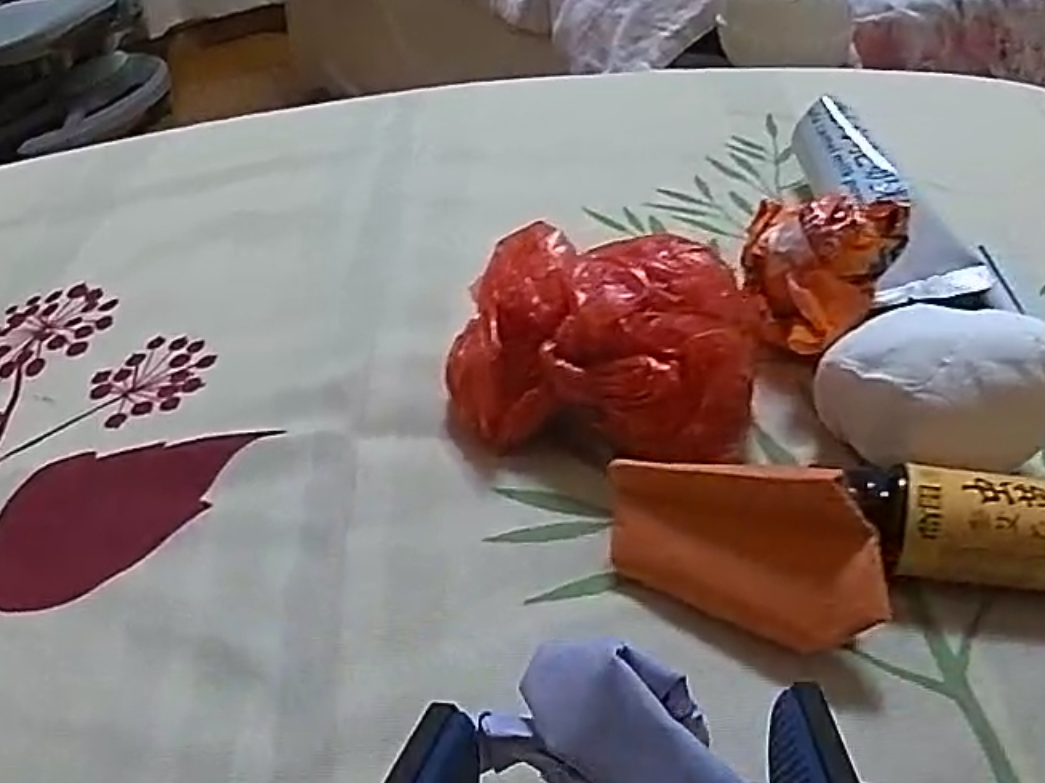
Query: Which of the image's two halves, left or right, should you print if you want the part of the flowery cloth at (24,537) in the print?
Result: left
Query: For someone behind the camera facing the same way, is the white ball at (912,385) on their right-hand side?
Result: yes
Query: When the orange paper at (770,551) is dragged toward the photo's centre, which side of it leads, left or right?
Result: left
